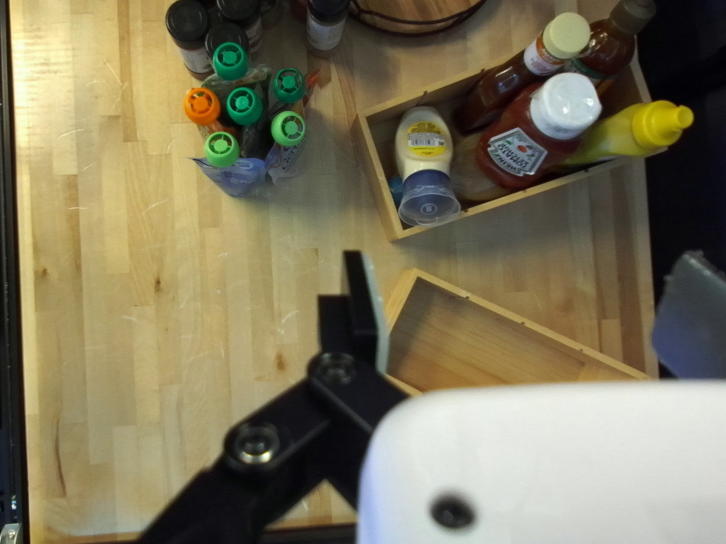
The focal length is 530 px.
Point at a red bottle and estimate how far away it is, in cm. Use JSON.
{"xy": [527, 142], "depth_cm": 49.7}
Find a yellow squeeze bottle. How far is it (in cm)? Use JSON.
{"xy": [634, 133], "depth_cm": 47.4}
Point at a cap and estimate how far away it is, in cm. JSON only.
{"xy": [564, 105], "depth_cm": 44.3}
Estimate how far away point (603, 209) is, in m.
0.652
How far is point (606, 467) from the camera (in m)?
0.068
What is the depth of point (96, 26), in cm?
63.6
